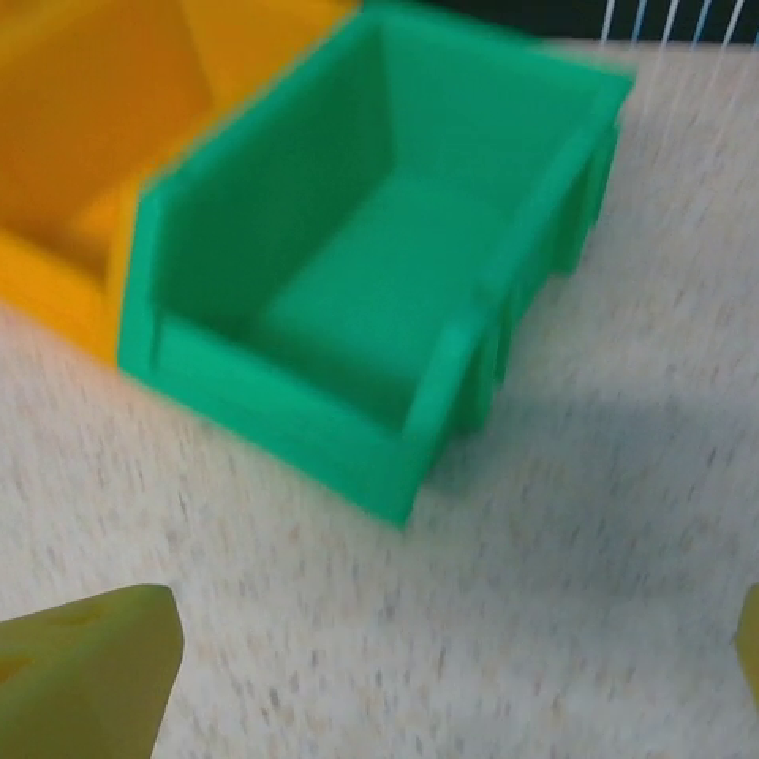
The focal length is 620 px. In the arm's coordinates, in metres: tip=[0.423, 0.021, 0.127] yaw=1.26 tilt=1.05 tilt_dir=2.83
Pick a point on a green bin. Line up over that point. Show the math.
Green bin: pixel (367, 301)
Going straight down, the gripper lands at: (460, 709)
Offset right in the picture ≈ -0.037 m
Offset up in the picture ≈ 0.159 m
Picture right, in the arm's axes = (cos(yaw), sin(yaw)) = (cos(1.26), sin(1.26)) = (0.306, 0.952)
Picture up, in the arm's axes = (-sin(yaw), cos(yaw)) = (-0.952, 0.306)
Move = offset right × picture right + offset up × picture up = -0.037 × (0.306, 0.952) + 0.159 × (-0.952, 0.306) = (-0.163, 0.013) m
Target = tip + move = (0.423, 0.021) + (-0.163, 0.013) = (0.260, 0.034) m
Distance to move = √((-0.163)² + 0.013²) = 0.164 m
Lined up already (within 0.02 m)? 0.164 ≥ 0.02, so no
